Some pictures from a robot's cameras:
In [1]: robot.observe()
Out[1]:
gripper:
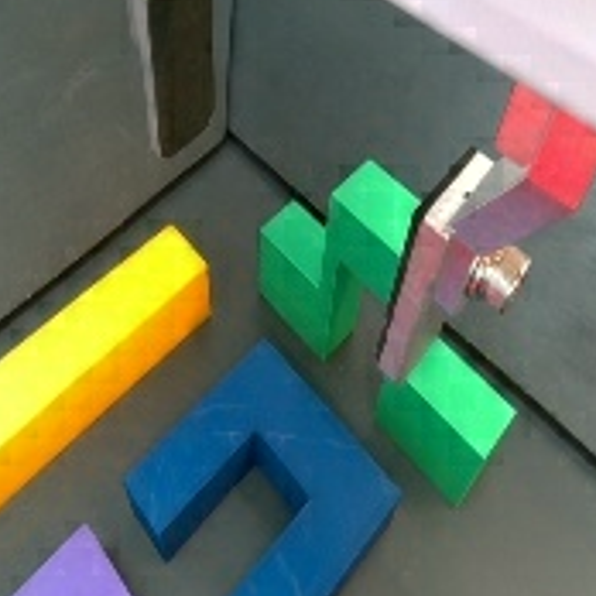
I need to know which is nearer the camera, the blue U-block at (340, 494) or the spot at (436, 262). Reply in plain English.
The closer one is the spot at (436, 262).
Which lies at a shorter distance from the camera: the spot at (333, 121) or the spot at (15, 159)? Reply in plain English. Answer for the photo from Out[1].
Closer: the spot at (15, 159)
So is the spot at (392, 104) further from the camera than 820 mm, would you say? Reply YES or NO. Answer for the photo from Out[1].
NO
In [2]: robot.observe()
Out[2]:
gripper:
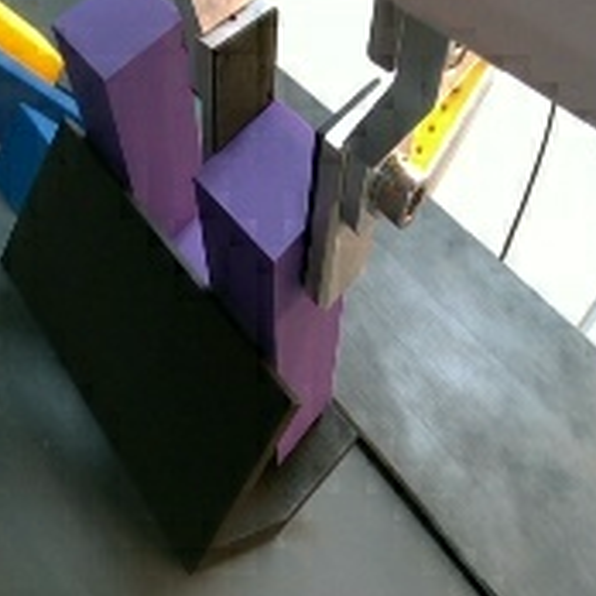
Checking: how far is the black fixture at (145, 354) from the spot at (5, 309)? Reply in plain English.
I get 54 mm.
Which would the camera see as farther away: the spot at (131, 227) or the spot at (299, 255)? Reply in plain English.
The farther one is the spot at (131, 227).
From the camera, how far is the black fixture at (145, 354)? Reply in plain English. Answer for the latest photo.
The black fixture at (145, 354) sits about 162 mm away.
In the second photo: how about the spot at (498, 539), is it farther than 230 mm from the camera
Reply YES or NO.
YES
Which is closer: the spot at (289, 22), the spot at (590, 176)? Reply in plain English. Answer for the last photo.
Going with the spot at (289, 22).
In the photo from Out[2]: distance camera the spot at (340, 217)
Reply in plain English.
Depth: 117 mm.
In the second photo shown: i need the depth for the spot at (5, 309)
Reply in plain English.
173 mm.
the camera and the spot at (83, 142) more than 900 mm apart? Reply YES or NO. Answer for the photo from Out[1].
NO
